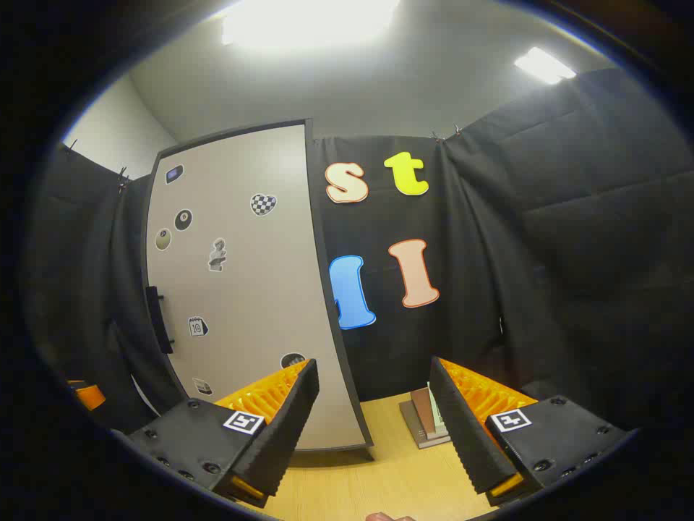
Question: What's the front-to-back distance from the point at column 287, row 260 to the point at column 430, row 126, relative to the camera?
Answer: 68.6 cm

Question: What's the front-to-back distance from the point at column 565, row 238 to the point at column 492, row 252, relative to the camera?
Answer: 27.2 cm

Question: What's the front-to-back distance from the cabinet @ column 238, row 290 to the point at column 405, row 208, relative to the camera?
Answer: 62.7 cm

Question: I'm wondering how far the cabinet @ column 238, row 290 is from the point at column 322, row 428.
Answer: 35.1 cm

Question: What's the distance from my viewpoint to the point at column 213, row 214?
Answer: 37.3 cm

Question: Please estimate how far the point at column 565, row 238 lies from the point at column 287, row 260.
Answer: 82.6 cm

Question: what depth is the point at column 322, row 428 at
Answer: 35.7 cm

